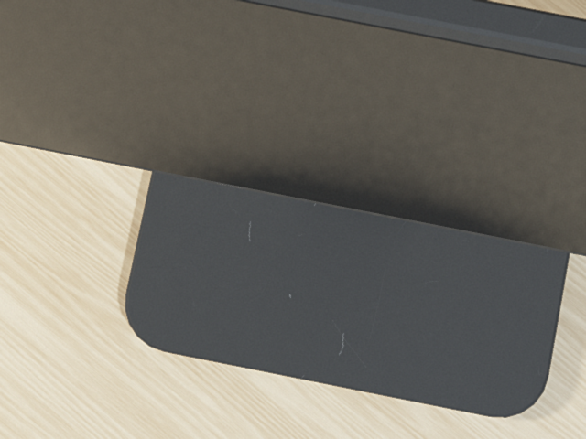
camera depth of the monitor near [335, 136] (meters)	0.429
distance the point at [213, 312] to the monitor near [335, 136] (meters)	0.248
straight-line distance the point at [479, 391] to the point at [383, 390] (meters)	0.049
distance from the point at [104, 177] to the point at [509, 292] (meters)	0.218
the point at [213, 312] distance from lens (meters)	0.659
